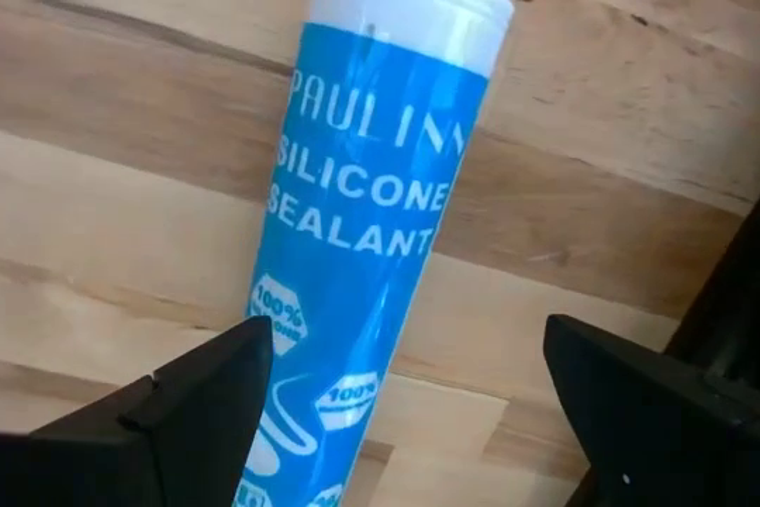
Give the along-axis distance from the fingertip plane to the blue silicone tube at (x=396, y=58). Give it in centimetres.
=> 1.0 centimetres
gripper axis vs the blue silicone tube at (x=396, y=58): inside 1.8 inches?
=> No
